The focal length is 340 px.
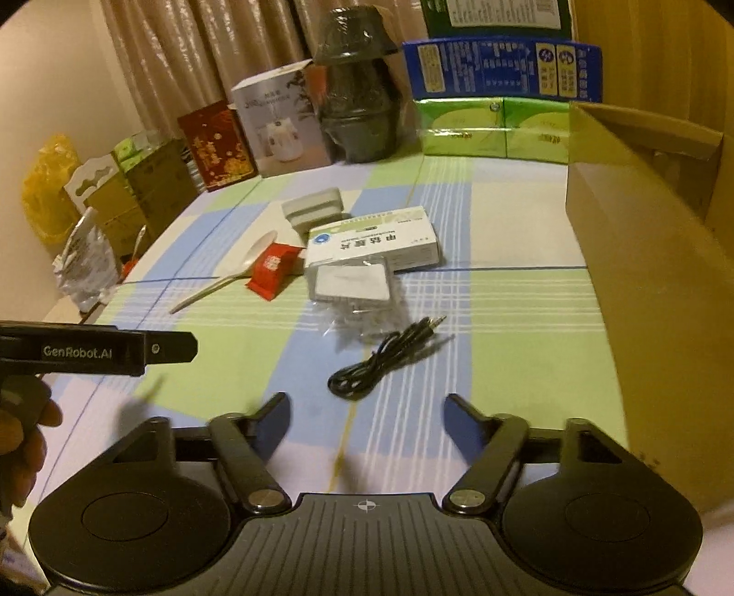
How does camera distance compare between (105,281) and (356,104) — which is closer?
(356,104)

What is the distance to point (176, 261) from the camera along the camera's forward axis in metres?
0.430

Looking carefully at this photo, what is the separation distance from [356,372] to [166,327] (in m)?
0.235

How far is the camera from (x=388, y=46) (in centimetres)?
37.3

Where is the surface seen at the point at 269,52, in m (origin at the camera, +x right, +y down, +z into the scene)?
(-0.412, -1.138, 1.111)

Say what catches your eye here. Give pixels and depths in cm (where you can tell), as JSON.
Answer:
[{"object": "red snack packet", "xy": [275, 271], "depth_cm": 32.3}, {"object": "coiled black cable", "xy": [386, 358]}, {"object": "grey case", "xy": [314, 209], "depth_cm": 33.8}, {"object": "white spoon", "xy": [226, 280], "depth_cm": 36.8}, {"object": "white-green medicine box", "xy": [372, 243], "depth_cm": 30.5}, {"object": "open cardboard box", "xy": [652, 257], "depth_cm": 13.1}]

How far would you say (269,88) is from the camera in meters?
0.440

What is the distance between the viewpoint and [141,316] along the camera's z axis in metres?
0.359

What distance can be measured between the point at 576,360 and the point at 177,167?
146.4cm

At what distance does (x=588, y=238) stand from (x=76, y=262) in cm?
130.7

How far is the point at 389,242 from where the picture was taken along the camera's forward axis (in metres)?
0.301

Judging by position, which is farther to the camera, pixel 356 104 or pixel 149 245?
pixel 149 245

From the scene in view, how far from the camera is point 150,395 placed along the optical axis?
0.862ft

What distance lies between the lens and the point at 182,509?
0.048 metres

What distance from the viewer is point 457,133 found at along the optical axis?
43.7 centimetres

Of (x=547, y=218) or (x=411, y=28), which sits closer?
(x=547, y=218)

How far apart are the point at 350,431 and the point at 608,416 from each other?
0.166 m

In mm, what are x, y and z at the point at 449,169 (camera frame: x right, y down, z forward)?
(118, -207, 442)
